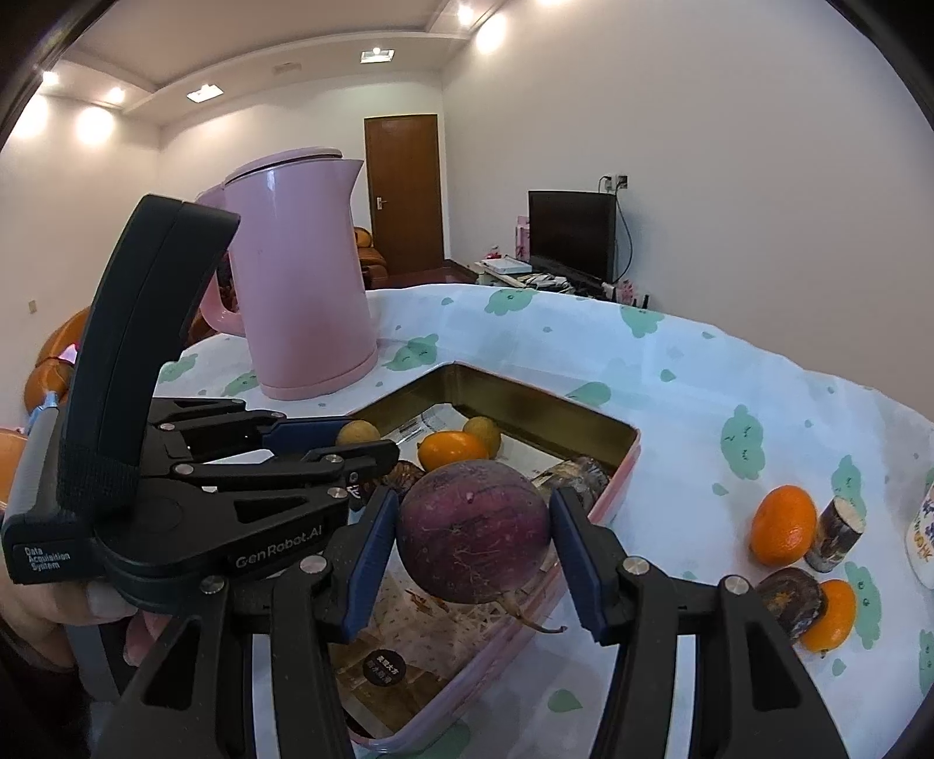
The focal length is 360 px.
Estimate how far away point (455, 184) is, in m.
3.48
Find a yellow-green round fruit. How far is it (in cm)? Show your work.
Location: (484, 428)
Opposite edges: (471, 418), (499, 447)
Span in pixels = √((499 − 471)² + (447 − 418)²) = 40 px
Real span ≈ 2.6 cm
Distance = focal length × real span ÷ span in pixels = 360 × 2.6 ÷ 40 = 23.4 cm
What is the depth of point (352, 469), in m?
0.14
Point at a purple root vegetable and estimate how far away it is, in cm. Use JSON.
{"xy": [471, 528], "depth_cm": 9.7}
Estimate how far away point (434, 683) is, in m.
0.12
